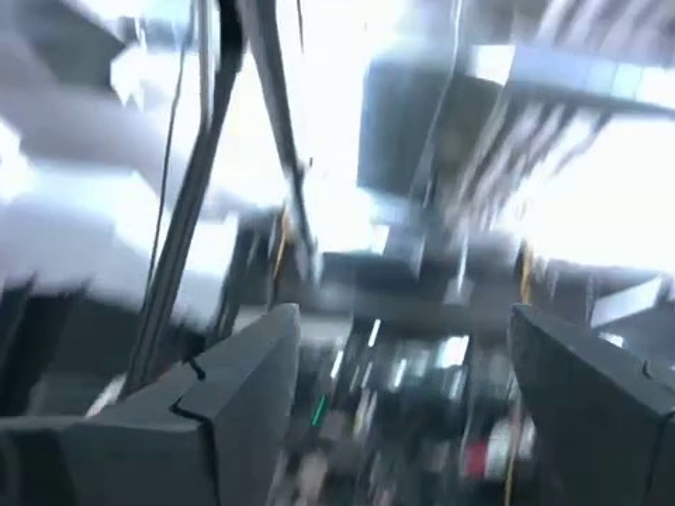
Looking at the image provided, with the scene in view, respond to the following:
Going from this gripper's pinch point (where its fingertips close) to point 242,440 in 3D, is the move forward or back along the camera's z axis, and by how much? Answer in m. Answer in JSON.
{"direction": "back", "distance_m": 0.037}

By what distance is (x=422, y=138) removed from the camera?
309.9cm

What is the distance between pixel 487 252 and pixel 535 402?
4.122 meters

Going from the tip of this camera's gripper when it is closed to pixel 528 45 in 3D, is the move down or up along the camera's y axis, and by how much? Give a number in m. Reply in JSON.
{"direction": "up", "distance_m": 1.121}

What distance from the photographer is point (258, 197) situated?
12.575 feet

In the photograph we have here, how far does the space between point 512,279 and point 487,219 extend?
0.756 m

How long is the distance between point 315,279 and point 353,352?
2.474 ft

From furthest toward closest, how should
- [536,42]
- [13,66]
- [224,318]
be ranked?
[224,318] → [13,66] → [536,42]

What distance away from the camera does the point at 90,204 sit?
378.2 centimetres

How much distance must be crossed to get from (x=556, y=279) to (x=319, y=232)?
216.1 cm

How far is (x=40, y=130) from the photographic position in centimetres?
337.6

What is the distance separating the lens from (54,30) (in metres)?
2.656

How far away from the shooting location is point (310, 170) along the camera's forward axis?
3563 millimetres

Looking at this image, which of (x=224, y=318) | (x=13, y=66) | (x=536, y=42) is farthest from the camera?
(x=224, y=318)

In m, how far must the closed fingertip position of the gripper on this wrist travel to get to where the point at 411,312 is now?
4.039

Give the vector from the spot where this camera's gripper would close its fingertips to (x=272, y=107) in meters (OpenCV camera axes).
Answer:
(-0.400, -0.879, 2.639)

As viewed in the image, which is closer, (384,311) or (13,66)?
(13,66)

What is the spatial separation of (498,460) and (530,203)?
196.9cm

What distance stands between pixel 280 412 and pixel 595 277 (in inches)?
176.26

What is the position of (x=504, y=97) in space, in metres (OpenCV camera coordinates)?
(1.001, -0.934, 2.688)

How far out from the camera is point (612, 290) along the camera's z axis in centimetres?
384.0

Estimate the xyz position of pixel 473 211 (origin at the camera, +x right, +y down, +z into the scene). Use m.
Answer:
(1.088, -0.333, 3.617)

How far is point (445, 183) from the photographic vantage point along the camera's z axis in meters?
3.426

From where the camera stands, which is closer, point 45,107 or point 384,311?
point 45,107

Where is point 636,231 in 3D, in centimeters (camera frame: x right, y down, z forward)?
(229.0, -16.7, 335.5)

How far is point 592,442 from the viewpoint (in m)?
0.072

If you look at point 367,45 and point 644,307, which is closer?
point 367,45
